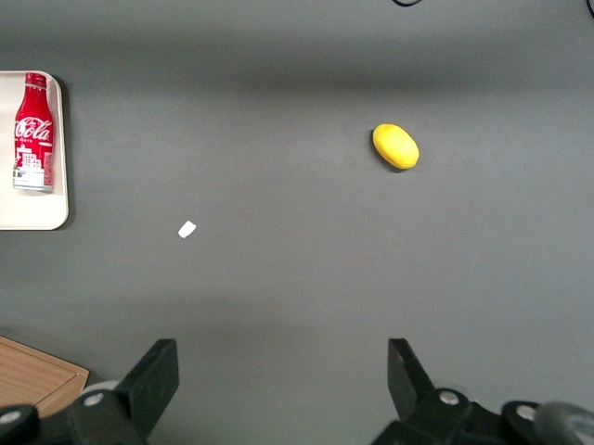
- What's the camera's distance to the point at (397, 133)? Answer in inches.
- 21.2 inches
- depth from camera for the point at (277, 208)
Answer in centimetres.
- 58.4 centimetres
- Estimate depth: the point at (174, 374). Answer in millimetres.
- 142 millimetres
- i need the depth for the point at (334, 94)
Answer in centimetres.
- 56.8 centimetres
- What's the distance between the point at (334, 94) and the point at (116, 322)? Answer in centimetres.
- 50.7 centimetres
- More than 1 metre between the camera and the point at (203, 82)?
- No
